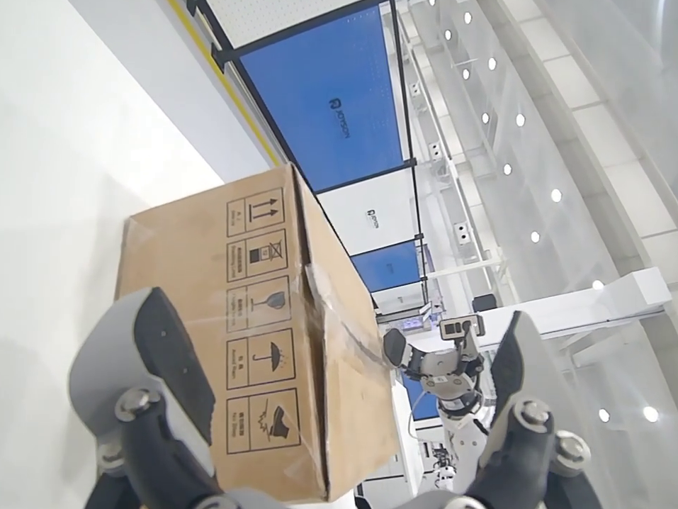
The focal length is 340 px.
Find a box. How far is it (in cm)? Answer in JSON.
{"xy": [271, 300], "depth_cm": 22.3}
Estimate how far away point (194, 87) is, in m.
1.758
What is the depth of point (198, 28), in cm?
189.4
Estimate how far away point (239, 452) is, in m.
0.195
